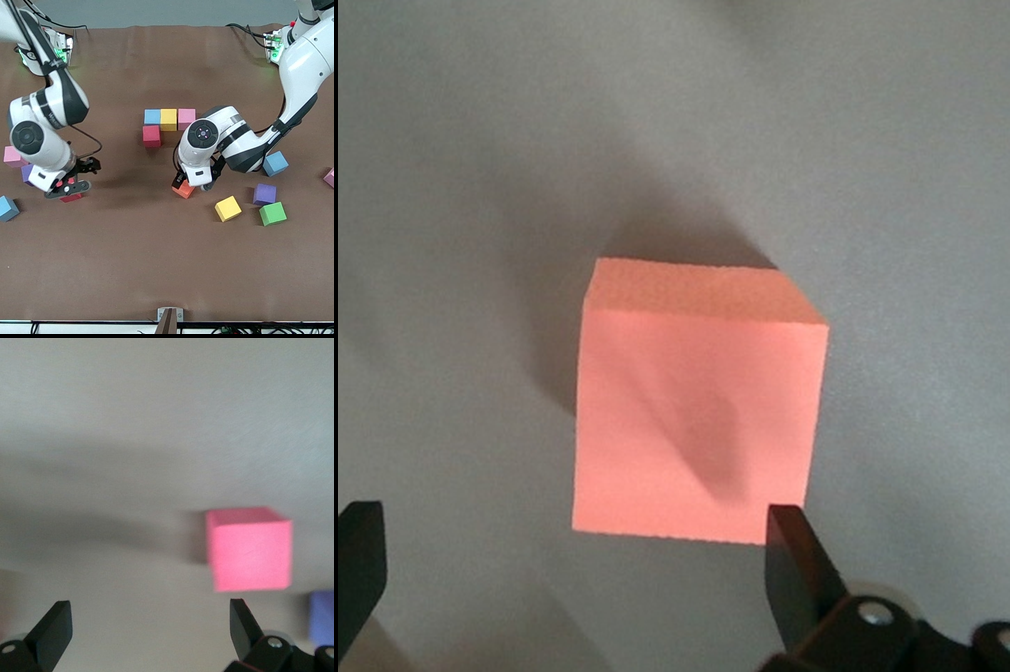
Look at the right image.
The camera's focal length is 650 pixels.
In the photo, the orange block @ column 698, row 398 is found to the right of the gripper.
